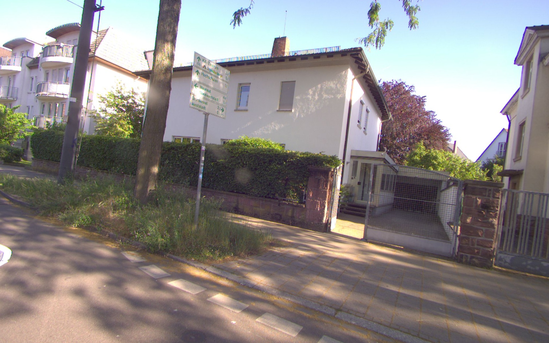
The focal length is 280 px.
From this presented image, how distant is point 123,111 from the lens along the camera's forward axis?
66.2ft

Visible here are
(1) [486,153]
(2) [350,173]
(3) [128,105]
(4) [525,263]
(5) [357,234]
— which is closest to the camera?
(4) [525,263]

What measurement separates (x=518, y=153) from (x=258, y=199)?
14.7 meters

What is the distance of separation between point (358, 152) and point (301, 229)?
311 inches

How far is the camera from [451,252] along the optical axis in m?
6.55

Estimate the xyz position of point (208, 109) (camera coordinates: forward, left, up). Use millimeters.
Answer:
(5649, 1338, 1346)

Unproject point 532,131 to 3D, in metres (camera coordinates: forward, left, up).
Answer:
(13.06, -11.90, 2.11)

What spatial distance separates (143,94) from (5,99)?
1755 centimetres

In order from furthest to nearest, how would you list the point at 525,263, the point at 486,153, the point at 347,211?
the point at 486,153 → the point at 347,211 → the point at 525,263

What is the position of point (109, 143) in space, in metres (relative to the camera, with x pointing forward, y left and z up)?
(12.71, 7.48, 1.55)

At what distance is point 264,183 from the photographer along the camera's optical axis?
9249 millimetres

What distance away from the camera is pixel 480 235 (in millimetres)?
6178

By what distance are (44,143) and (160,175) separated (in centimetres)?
1324

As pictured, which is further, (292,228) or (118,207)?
(292,228)

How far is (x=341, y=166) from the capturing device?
8770mm

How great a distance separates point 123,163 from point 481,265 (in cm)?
1287

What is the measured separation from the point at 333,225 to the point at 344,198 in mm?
3715

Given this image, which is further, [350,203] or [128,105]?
[128,105]

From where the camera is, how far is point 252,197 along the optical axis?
29.6ft

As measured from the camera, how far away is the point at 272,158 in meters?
8.75

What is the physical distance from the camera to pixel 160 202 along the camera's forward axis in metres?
6.62

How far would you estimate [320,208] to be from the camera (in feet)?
26.0
